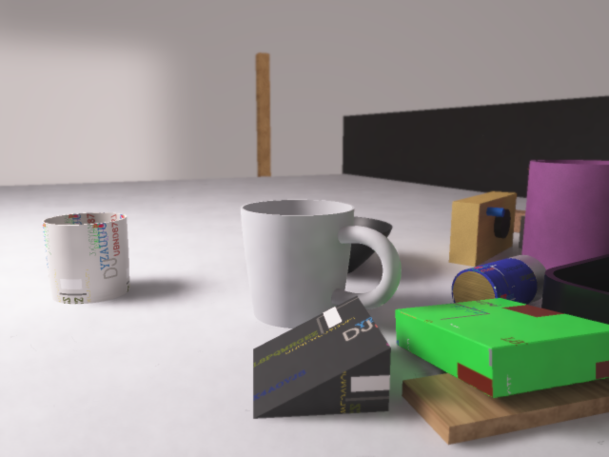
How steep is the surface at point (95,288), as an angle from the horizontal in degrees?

about 87°

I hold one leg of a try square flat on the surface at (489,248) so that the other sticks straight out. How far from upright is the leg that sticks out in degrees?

about 90°

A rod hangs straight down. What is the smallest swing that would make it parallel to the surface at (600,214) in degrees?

about 0°

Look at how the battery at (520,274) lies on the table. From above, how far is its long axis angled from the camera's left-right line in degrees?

about 37°

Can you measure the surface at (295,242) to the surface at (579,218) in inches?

about 9.0 in

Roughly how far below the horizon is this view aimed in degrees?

about 11°

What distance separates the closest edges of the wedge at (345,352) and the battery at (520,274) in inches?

about 3.3 in

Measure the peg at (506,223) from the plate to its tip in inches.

about 0.3 in

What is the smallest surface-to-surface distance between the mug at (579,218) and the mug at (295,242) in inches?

about 6.7 in

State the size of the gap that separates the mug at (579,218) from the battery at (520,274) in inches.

about 2.2 in

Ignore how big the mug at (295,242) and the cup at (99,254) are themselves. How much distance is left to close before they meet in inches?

about 3.7 in

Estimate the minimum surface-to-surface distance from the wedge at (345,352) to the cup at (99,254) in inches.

about 5.3 in

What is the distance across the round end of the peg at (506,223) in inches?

about 1.1 in

